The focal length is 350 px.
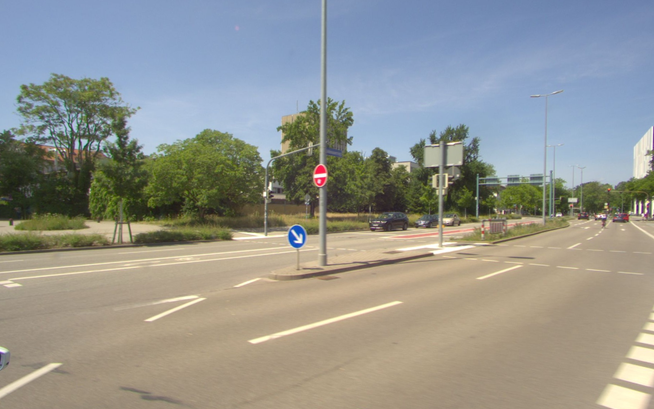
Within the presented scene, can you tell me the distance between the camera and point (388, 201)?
188 feet

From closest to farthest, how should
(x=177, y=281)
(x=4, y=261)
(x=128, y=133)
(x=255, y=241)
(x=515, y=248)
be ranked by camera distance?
(x=177, y=281)
(x=4, y=261)
(x=515, y=248)
(x=128, y=133)
(x=255, y=241)

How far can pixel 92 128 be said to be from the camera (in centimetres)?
4114

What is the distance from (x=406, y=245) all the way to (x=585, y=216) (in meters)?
73.6

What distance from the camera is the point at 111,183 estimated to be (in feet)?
57.7

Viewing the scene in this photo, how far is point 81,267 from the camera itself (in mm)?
10691

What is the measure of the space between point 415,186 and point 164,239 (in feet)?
179

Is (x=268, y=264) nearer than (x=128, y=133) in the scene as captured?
Yes

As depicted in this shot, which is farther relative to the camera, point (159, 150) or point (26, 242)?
point (159, 150)

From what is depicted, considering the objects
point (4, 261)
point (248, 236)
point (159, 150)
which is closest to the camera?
point (4, 261)

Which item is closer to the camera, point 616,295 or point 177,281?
point 616,295

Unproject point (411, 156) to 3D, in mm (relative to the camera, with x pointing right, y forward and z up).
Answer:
(18342, 77277, 9971)

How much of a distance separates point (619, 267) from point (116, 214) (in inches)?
1573

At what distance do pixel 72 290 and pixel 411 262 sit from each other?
888cm

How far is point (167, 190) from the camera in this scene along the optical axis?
26976 millimetres

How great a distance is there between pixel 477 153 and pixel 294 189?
47.3 meters

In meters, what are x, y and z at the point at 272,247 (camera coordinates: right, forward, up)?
(-2.64, 17.02, -2.02)

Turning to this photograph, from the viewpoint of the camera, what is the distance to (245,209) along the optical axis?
1838 inches

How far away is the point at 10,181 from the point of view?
45.7 metres

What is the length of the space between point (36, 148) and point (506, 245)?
56.4 m

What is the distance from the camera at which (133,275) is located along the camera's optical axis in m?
9.14

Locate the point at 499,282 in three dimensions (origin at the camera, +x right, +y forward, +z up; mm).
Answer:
(3881, 7954, -1683)

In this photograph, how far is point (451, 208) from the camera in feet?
243
